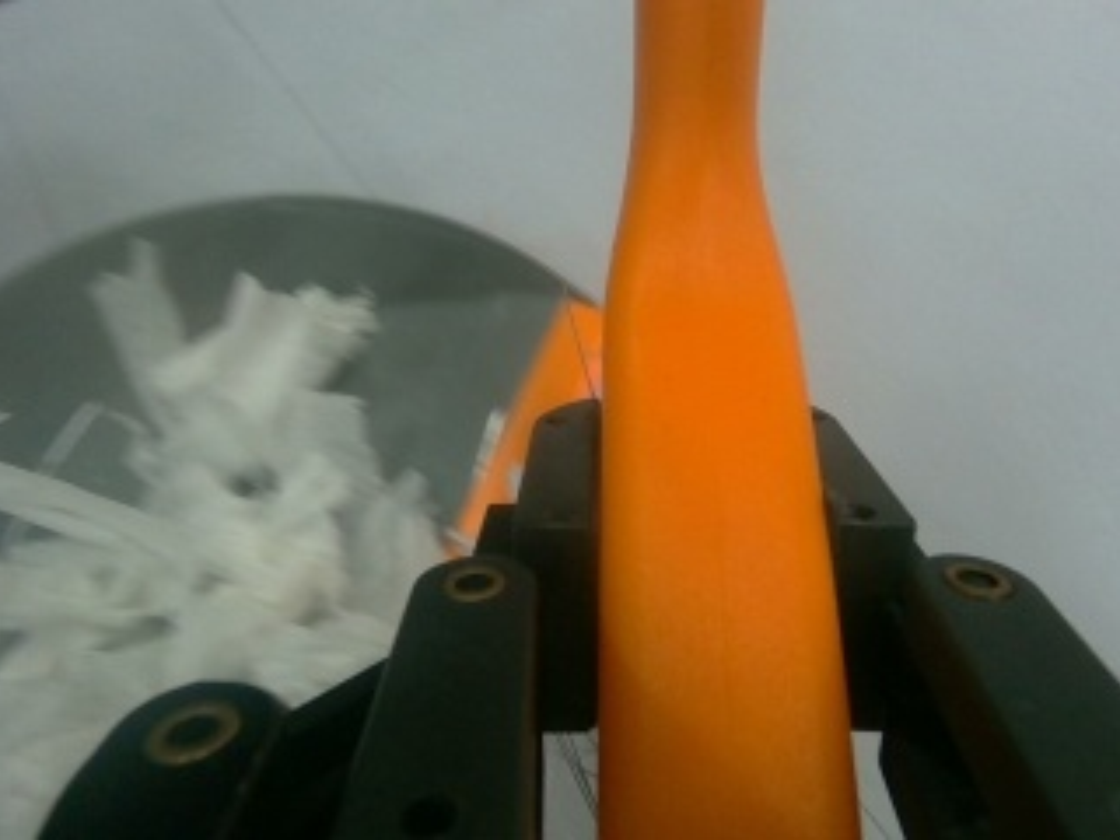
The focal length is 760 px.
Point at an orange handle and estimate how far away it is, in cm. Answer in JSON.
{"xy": [729, 764], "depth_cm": 6.6}
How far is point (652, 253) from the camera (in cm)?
9.2
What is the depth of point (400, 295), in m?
0.214
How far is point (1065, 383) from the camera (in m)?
0.186
